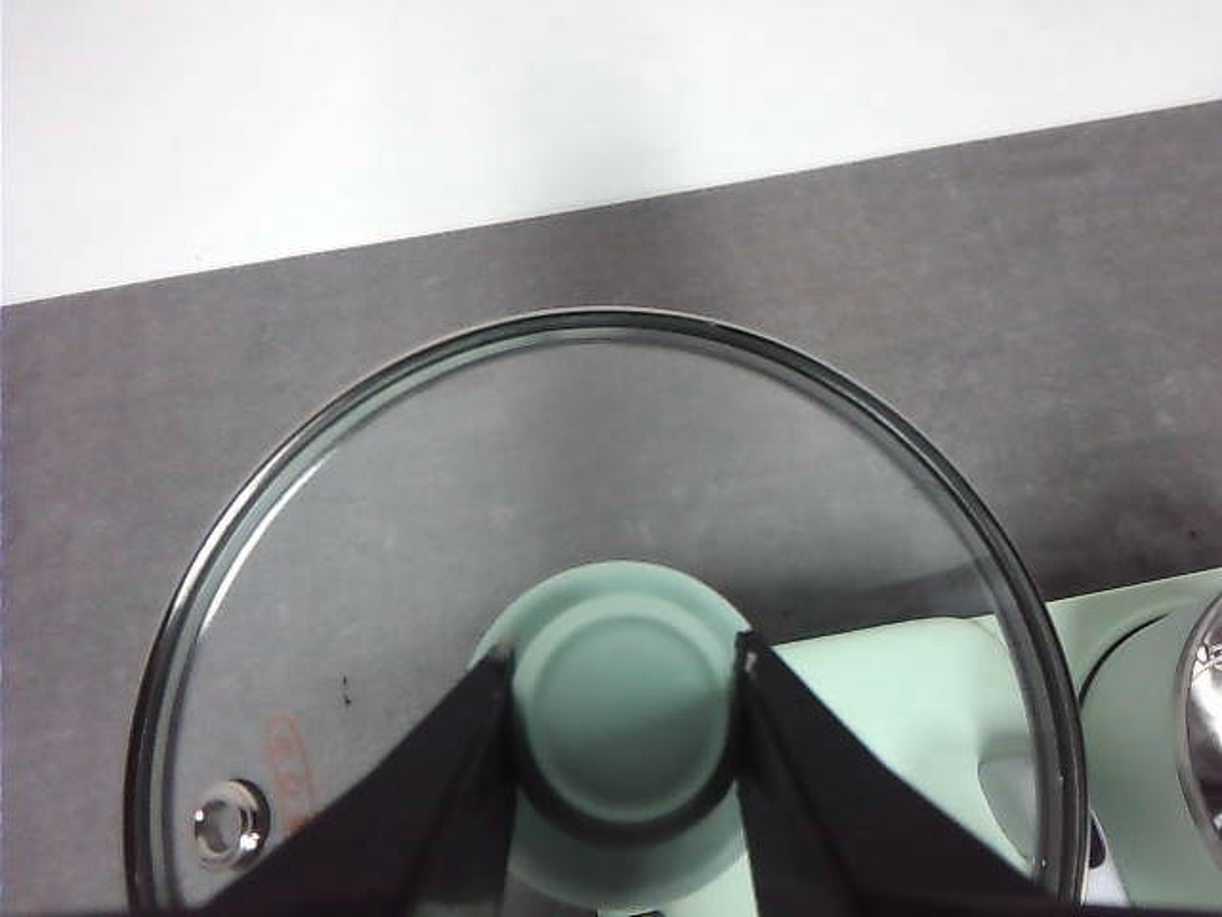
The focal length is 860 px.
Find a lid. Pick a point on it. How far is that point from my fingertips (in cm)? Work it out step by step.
Where the fingertips would meet: pixel (632, 667), depth ≈ 12.3 cm
Lid: pixel (537, 447), depth ≈ 49.2 cm
Ahead = object depth − fingertip depth = 49.2 − 12.3 = 36.9 cm
Right of the fingertips ≈ -5.1 cm
Down from the fingertips ≈ -3.6 cm
Straight-line distance = √(ahead² + right² + down²) = √(36.9² + (-5.1)² + (-3.6)²) = 37.4 cm
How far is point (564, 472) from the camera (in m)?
0.49
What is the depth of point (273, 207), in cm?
51.8
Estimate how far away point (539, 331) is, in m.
0.18
